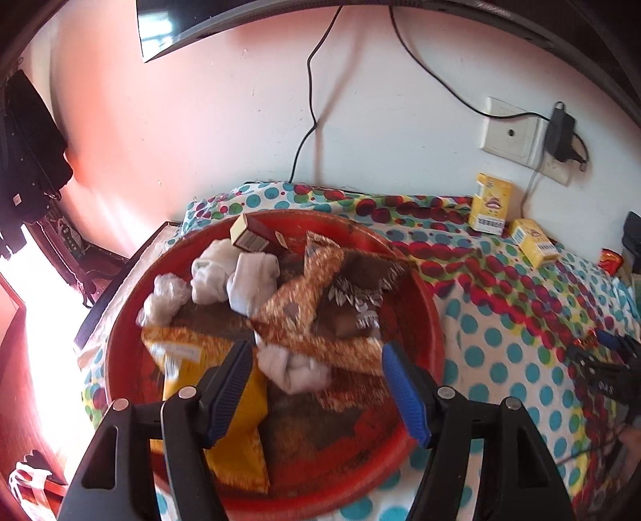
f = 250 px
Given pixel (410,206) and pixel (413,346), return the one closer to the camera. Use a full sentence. Pixel (410,206) and pixel (413,346) differ in depth, and the closer of them is pixel (413,346).
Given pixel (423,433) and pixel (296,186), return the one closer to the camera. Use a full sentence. Pixel (423,433) and pixel (296,186) differ in depth, and the closer of them is pixel (423,433).
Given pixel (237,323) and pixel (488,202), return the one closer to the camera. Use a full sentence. Pixel (237,323) and pixel (488,202) differ in depth, and the closer of them is pixel (237,323).
